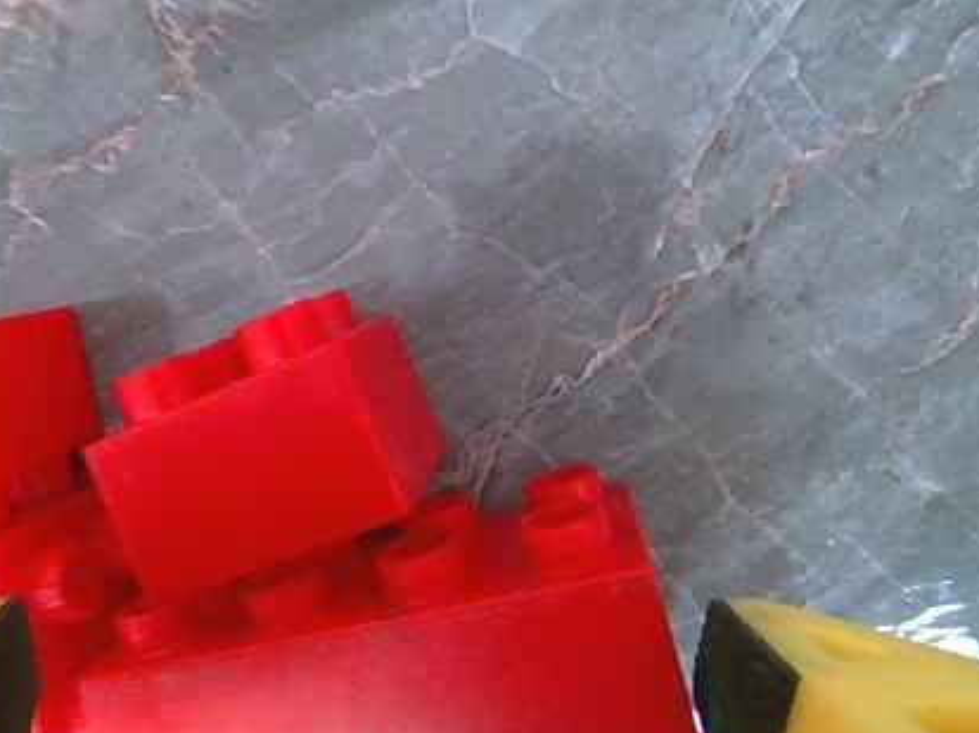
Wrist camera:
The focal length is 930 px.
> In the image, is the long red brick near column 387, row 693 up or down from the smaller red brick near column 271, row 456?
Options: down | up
down
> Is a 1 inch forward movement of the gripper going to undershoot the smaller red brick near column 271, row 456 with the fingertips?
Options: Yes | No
No
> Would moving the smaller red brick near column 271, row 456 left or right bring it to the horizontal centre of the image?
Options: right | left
right
